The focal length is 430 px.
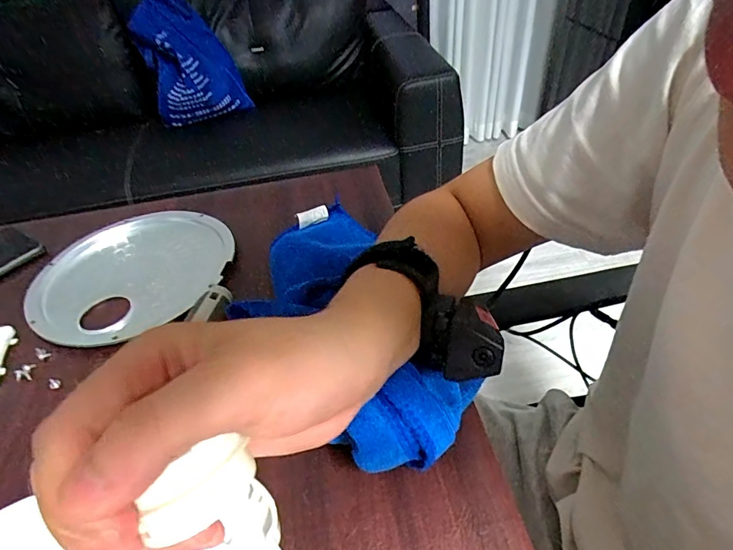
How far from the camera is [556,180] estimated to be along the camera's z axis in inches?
11.24

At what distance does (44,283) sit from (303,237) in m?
0.244

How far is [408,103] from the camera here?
48.13 inches

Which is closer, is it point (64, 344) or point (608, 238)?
point (608, 238)

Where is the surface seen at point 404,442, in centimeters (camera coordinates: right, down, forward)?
(2.0, 8.8, 22.8)

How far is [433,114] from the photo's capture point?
1306mm

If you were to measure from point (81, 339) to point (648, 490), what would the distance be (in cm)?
43.3

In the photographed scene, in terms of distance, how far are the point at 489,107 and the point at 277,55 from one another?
1019 millimetres

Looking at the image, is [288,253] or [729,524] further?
[288,253]

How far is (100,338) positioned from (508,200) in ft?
1.113

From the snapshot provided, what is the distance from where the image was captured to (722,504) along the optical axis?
208 mm

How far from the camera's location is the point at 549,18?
1.881m

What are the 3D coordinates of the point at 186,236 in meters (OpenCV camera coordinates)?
(-0.188, -0.041, 0.453)

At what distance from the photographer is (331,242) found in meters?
0.394

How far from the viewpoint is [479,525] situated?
0.786ft

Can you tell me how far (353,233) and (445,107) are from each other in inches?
41.88

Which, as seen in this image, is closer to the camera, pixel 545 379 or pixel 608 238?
pixel 608 238

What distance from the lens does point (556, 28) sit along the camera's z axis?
190.9 cm

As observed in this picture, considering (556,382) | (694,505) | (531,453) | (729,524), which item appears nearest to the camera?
(729,524)

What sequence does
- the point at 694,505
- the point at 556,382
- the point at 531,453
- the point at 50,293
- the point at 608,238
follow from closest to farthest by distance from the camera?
the point at 694,505, the point at 608,238, the point at 50,293, the point at 531,453, the point at 556,382

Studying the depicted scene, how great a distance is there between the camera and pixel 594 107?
0.262 m

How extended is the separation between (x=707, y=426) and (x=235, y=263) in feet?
1.178

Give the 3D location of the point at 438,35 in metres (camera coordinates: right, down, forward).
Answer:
(0.320, -1.067, 1.933)
